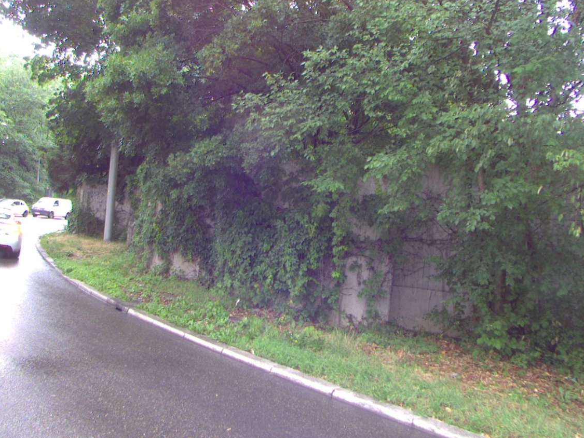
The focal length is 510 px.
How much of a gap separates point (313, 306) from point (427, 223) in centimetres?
247

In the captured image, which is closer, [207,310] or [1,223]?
[207,310]

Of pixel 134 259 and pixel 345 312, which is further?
pixel 134 259

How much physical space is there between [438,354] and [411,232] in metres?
2.91

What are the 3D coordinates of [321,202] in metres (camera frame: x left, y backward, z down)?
(-0.49, -8.83, -0.27)

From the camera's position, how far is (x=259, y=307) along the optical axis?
1003cm

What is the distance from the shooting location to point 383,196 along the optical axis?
953 cm

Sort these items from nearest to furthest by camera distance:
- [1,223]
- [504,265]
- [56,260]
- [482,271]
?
[504,265]
[482,271]
[1,223]
[56,260]

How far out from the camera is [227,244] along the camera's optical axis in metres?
10.3

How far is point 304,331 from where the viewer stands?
8342mm

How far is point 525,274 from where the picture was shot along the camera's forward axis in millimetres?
7098

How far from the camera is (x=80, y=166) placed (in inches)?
1032

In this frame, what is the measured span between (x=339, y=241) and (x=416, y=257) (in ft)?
10.1

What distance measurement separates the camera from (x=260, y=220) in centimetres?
1006

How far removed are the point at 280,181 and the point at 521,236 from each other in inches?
159

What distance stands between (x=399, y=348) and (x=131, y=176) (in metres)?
15.7

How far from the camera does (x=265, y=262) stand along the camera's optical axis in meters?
10.0

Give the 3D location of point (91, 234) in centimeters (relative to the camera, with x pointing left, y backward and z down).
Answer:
(970, -2410, 74)

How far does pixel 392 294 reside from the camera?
31.7 feet

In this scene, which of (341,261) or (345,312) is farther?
(345,312)

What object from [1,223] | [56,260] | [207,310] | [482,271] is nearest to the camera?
[482,271]

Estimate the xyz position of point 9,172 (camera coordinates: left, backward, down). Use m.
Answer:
(34.89, -60.86, -5.60)

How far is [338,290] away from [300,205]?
1671 mm
